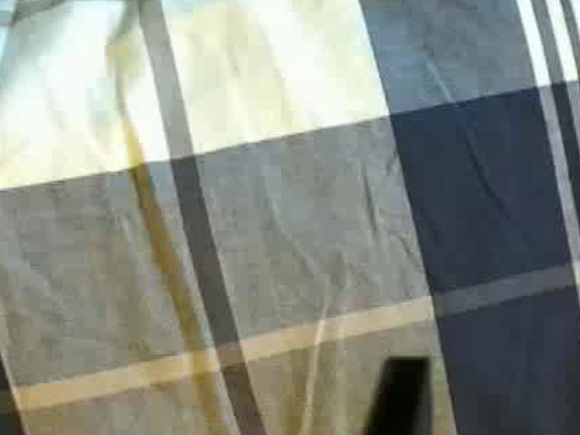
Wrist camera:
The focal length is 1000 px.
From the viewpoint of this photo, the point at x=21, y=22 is 413 mm away.
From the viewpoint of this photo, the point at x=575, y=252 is 390 mm away.
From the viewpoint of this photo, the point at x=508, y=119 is 389 mm away.
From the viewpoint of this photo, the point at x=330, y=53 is 395 mm away.
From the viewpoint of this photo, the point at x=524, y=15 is 391 mm away.
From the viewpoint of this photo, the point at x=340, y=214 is 386 mm away.
